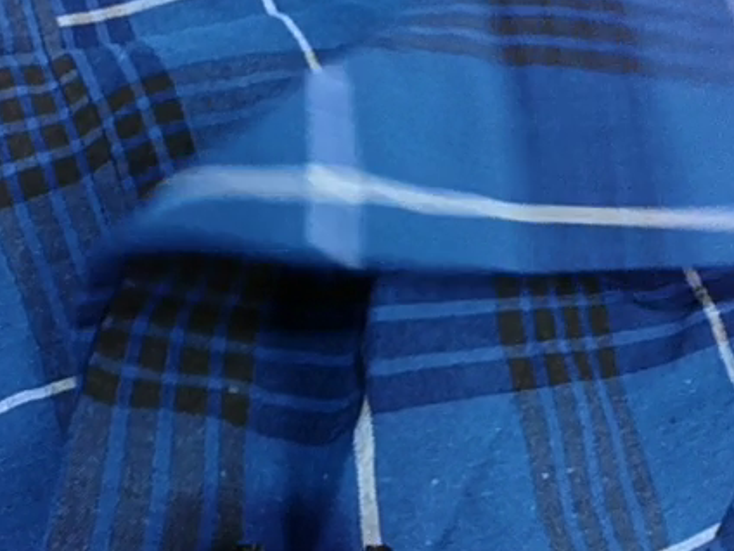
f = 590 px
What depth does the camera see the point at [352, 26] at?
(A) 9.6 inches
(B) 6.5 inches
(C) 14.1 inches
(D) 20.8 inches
B

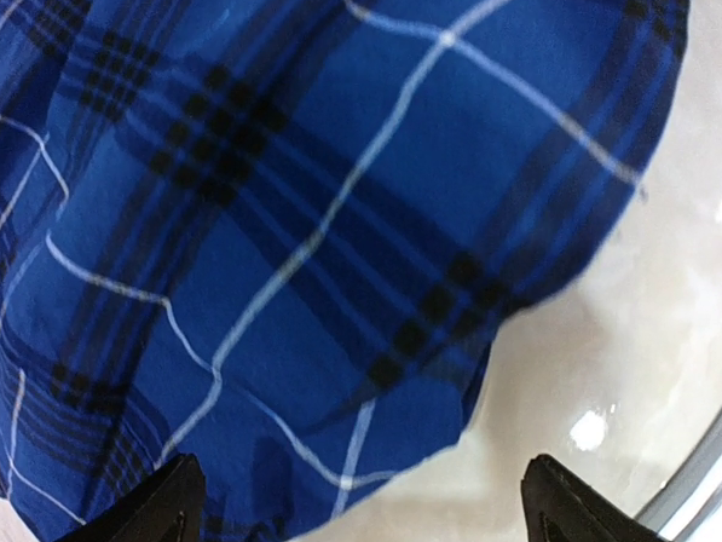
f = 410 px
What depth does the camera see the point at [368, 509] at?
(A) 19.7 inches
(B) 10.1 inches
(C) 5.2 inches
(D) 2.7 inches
C

